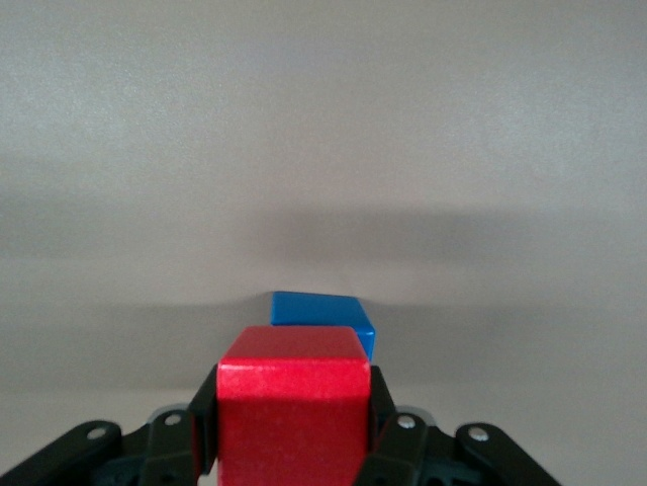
From where this photo was taken, how far away is point (313,179)?
a) 31.6cm
b) 45.7cm
c) 21.8cm
d) 66.1cm
c)
Give me the depth of point (93,469).
a) 10.0cm
b) 5.0cm
a)
How long would a straight line from point (84,244) to point (93,469) be?
a) 24.7cm
b) 42.3cm
c) 14.5cm
d) 8.5cm
c)
Now determine: point (495,243) or point (419,452), which is farther from the camera?
a) point (419,452)
b) point (495,243)
b)
How far away does point (84,244) sit from the point where this was shot?
a) 12.2cm
b) 21.2cm
c) 7.1cm
b)
